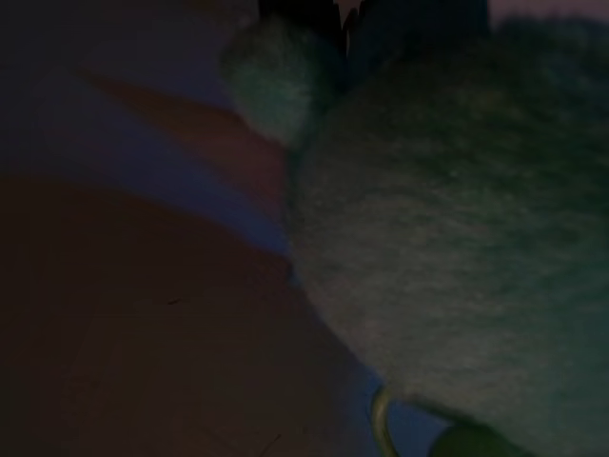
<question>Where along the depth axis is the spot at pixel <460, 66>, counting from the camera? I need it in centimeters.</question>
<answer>6.7 cm</answer>
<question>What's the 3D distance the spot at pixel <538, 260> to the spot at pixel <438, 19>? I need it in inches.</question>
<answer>1.8 in</answer>
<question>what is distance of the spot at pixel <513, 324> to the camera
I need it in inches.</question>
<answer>2.5 in</answer>
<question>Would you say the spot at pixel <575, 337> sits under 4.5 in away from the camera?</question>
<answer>yes</answer>
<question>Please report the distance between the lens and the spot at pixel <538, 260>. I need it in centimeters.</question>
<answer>6.2 cm</answer>
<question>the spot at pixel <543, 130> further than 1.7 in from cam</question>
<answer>yes</answer>
